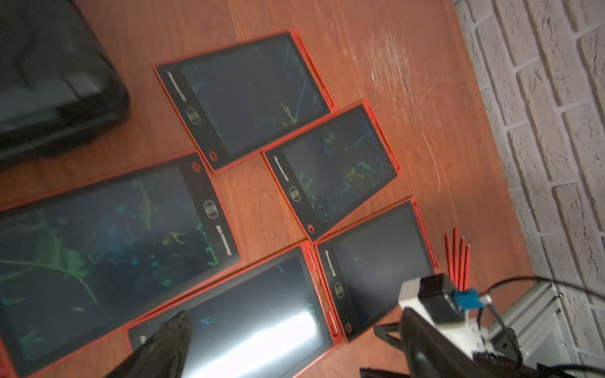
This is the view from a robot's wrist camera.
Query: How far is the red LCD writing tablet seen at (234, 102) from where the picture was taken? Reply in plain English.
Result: Somewhere near 0.291 m.
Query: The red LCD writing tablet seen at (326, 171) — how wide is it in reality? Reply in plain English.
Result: That'd be about 0.139 m.
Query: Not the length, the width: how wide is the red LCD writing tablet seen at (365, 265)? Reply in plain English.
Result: roughly 0.141 m
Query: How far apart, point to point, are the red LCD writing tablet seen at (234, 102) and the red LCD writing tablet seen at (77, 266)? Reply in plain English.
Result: It's about 0.242 m.
